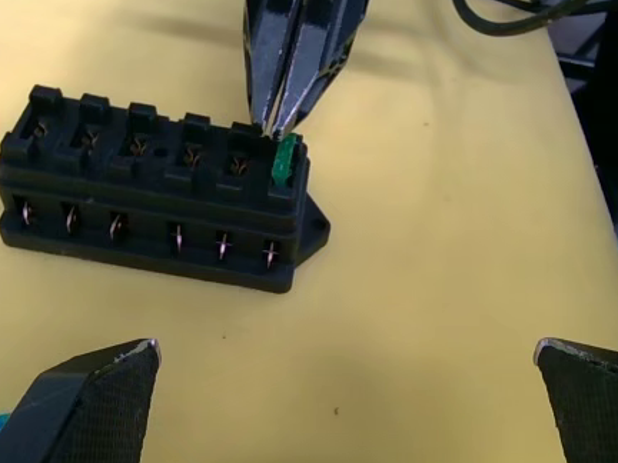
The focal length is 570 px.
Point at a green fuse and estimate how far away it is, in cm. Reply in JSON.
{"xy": [282, 172], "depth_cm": 16.7}
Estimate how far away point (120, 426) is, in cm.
8.4
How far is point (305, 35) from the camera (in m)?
0.164
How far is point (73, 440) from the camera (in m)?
0.067
